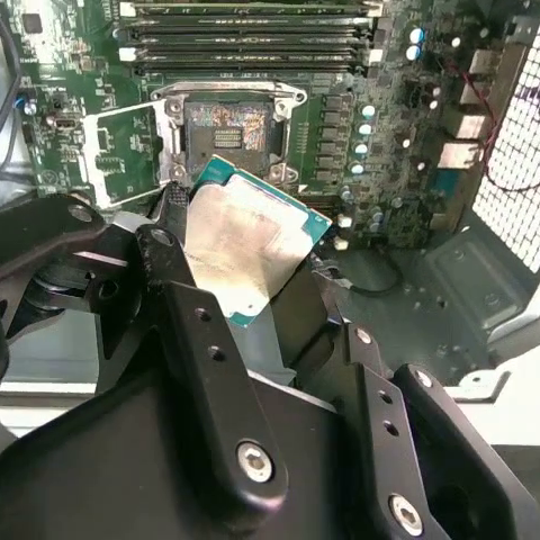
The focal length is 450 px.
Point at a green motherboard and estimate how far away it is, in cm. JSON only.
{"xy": [332, 100], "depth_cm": 29.1}
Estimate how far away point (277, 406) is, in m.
0.084
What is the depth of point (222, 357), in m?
0.079
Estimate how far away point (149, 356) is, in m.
0.090
